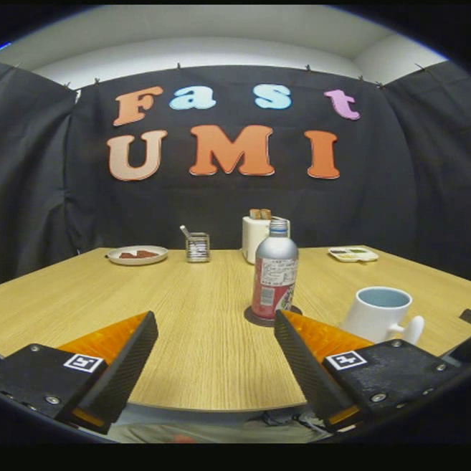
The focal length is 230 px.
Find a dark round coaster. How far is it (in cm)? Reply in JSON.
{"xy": [254, 320], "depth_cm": 34.5}
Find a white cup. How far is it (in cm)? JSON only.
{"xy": [378, 322], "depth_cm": 19.7}
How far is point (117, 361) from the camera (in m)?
0.09
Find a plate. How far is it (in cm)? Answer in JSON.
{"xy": [155, 259], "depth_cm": 70.6}
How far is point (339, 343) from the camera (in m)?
0.09
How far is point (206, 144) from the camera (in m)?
0.88
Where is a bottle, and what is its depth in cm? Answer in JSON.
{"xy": [277, 251], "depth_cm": 32.3}
